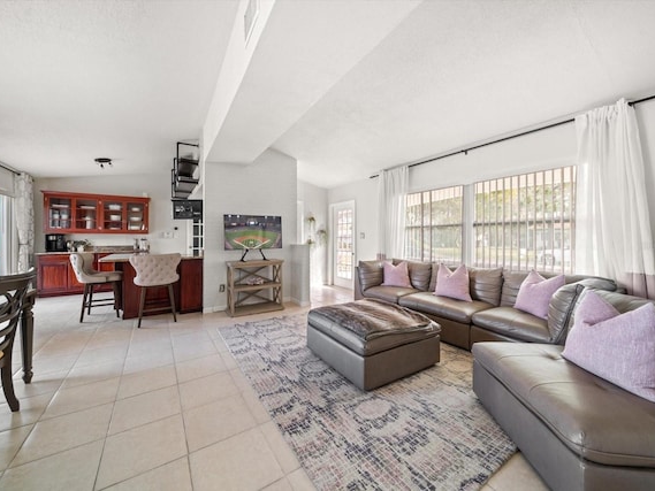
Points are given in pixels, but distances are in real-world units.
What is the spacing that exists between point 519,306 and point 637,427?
5.96ft

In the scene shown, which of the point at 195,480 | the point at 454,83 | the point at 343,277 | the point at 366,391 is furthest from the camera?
the point at 343,277

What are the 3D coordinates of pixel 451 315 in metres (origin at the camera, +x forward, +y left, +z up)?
(2.92, -1.36, -0.77)

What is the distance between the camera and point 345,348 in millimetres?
2164

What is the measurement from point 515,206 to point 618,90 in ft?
4.41

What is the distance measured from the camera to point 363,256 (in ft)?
18.9

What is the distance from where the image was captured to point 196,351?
269cm

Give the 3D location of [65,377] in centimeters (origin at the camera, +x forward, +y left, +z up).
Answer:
(209, 221, -111)

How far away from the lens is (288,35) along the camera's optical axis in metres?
1.50

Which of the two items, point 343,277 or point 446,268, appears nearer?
point 446,268

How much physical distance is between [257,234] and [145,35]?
9.34 feet

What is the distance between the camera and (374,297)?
3834mm

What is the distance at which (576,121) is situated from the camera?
2.81 m

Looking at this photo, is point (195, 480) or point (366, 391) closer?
point (195, 480)

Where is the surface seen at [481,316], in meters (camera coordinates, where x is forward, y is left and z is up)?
(2.71, -1.55, -0.73)

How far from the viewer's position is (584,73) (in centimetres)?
232

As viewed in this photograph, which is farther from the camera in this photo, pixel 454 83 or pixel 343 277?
pixel 343 277

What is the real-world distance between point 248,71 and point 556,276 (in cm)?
337

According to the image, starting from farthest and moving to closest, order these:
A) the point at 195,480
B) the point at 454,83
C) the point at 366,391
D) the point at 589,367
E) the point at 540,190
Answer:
the point at 540,190 → the point at 454,83 → the point at 366,391 → the point at 589,367 → the point at 195,480

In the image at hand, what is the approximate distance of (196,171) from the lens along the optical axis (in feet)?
15.5

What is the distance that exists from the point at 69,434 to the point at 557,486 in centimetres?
258

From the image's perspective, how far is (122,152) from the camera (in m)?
4.34

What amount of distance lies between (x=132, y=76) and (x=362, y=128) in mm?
2661
